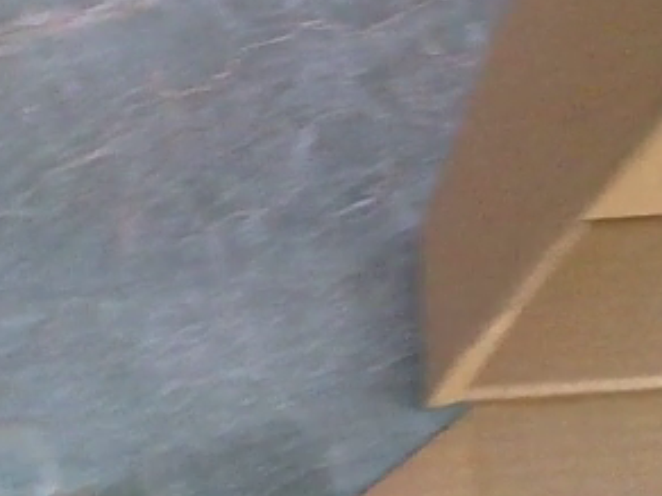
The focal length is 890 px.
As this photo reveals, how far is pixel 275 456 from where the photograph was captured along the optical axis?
185 millimetres

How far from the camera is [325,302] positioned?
0.636 feet

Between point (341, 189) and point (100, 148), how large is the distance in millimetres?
55

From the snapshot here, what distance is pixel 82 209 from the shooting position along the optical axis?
0.195m

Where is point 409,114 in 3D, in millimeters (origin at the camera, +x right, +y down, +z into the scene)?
(18, -31, 206)

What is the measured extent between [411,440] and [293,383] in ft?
0.088

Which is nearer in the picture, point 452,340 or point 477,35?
point 452,340

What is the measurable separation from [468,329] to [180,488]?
0.070 metres

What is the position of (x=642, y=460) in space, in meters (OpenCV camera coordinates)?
(0.064, 0.044, 0.191)

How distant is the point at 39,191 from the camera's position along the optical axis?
7.69 inches

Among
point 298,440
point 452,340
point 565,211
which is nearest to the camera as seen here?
point 565,211

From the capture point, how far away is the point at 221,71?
20.6 centimetres

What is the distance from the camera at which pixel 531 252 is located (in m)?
0.119

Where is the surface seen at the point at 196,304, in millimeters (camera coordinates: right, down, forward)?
(-29, 12, 192)

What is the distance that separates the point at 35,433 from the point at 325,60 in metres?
0.104

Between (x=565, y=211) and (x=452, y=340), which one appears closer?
(x=565, y=211)

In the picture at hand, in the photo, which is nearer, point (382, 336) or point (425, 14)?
point (382, 336)

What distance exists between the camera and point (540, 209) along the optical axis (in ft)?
0.378

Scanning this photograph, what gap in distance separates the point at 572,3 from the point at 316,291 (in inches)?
4.11

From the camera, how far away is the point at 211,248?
7.68 inches

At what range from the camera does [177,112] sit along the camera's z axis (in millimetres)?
202

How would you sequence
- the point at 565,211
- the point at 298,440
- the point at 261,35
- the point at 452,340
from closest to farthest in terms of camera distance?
the point at 565,211
the point at 452,340
the point at 298,440
the point at 261,35

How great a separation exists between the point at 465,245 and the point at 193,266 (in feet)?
0.215
